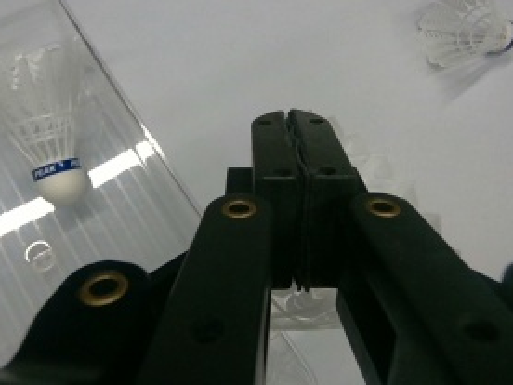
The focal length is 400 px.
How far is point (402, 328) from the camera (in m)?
0.059
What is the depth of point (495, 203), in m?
0.290
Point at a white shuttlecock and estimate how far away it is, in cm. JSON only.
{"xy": [467, 30], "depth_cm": 32.9}
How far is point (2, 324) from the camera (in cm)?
21.1
